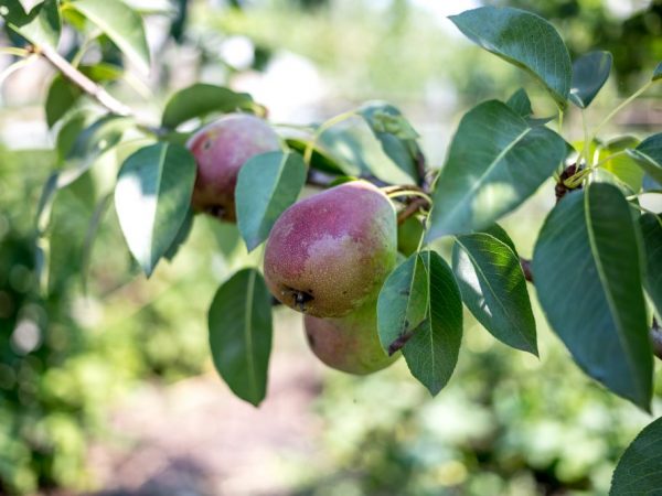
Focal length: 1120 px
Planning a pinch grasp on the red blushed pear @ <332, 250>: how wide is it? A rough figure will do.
0.06 metres

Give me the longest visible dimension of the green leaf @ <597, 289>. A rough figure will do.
0.08 metres

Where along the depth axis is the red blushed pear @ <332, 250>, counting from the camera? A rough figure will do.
0.54 metres

